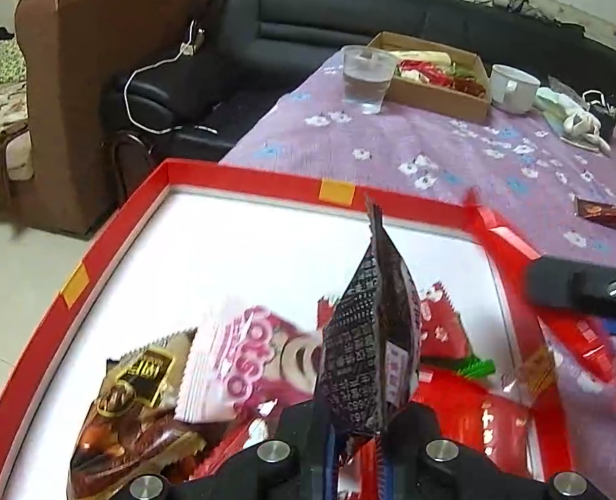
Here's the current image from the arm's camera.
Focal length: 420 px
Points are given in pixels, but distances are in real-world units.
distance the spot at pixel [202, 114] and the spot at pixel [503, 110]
My estimate is 38.0 inches.
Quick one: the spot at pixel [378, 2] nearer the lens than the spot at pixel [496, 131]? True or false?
False.
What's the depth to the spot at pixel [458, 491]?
2.5 inches or so.
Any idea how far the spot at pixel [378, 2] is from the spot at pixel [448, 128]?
roughly 46.0 inches
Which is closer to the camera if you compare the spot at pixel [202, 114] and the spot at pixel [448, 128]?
The spot at pixel [448, 128], it seems.
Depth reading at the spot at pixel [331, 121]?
17.7 inches, roughly.
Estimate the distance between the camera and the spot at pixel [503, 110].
23.3 inches or so.
